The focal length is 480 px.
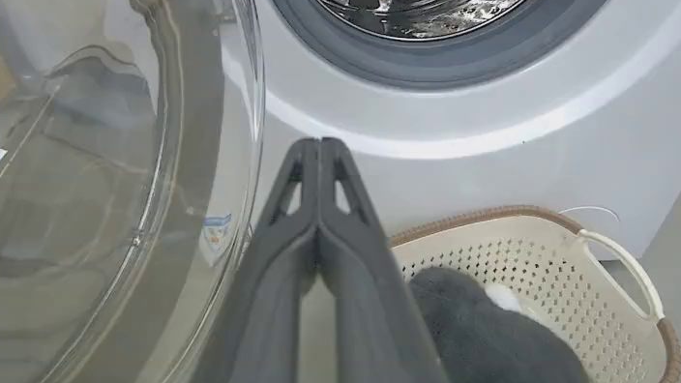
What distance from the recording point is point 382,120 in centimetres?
51.8

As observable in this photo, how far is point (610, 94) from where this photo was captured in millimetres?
477

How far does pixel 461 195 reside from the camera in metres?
0.577

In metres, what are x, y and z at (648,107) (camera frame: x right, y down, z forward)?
(0.320, -0.086, 0.485)

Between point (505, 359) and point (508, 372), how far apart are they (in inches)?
0.50

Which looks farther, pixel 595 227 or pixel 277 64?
pixel 595 227

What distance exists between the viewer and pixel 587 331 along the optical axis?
0.570m

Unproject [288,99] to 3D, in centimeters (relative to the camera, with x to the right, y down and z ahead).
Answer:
(-5.6, -9.8, 49.7)

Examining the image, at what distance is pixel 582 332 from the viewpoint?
0.576 metres

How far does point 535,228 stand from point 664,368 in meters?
0.190

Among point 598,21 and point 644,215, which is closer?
point 598,21

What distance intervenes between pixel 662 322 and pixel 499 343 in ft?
0.501

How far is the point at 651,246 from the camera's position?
72.0 centimetres

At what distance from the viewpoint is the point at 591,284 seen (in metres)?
0.554

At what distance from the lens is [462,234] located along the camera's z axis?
58.8 centimetres

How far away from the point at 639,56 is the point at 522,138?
13.9 cm

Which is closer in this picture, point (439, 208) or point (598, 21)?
point (598, 21)
